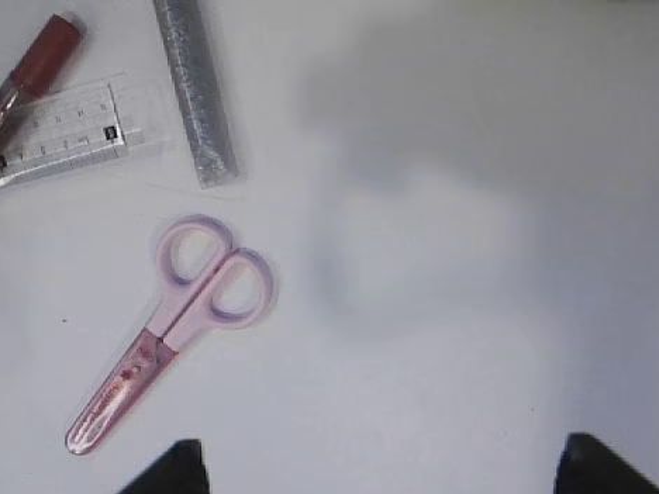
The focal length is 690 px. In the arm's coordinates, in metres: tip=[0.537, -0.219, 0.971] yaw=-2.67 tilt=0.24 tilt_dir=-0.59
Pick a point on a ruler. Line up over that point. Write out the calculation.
Ruler: pixel (30, 141)
Where the gripper would land: (419, 281)
Gap right in the image ≈ -0.162 m
Gap up in the image ≈ 0.057 m
Image right, in the arm's axes = (cos(yaw), sin(yaw)) = (cos(-2.67), sin(-2.67)) = (-0.891, -0.454)
Image up, in the arm's axes = (-sin(yaw), cos(yaw)) = (0.454, -0.891)
Move = gap right × image right + gap up × image up = -0.162 × (-0.891, -0.454) + 0.057 × (0.454, -0.891) = (0.170, 0.023) m
New position = tip + move = (0.537, -0.219) + (0.170, 0.023) = (0.707, -0.196) m
Length of the move = √(0.170² + 0.023²) = 0.172 m
Lined up already (within 0.02 m)? 0.172 ≥ 0.02, so no
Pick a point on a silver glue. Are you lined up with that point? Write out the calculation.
Silver glue: pixel (195, 92)
Where the gripper would land: (419, 281)
Gap right in the image ≈ -0.092 m
Gap up in the image ≈ 0.076 m
Image right, in the arm's axes = (cos(yaw), sin(yaw)) = (cos(-2.67), sin(-2.67)) = (-0.891, -0.454)
Image up, in the arm's axes = (-sin(yaw), cos(yaw)) = (0.454, -0.891)
Move = gap right × image right + gap up × image up = -0.092 × (-0.891, -0.454) + 0.076 × (0.454, -0.891) = (0.116, -0.026) m
New position = tip + move = (0.537, -0.219) + (0.116, -0.026) = (0.653, -0.245) m
Length of the move = √(0.116² + (-0.026)²) = 0.119 m
Lined up (within 0.02 m)? 0.119 ≥ 0.02, so no
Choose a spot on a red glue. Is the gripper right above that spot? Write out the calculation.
Red glue: pixel (2, 114)
Where the gripper would land: (419, 281)
Gap right in the image ≈ -0.173 m
Gap up in the image ≈ 0.068 m
Image right, in the arm's axes = (cos(yaw), sin(yaw)) = (cos(-2.67), sin(-2.67)) = (-0.891, -0.454)
Image up, in the arm's axes = (-sin(yaw), cos(yaw)) = (0.454, -0.891)
Move = gap right × image right + gap up × image up = -0.173 × (-0.891, -0.454) + 0.068 × (0.454, -0.891) = (0.185, 0.018) m
New position = tip + move = (0.537, -0.219) + (0.185, 0.018) = (0.722, -0.201) m
Length of the move = √(0.185² + 0.018²) = 0.186 m
Lined up (within 0.02 m)? 0.186 ≥ 0.02, so no
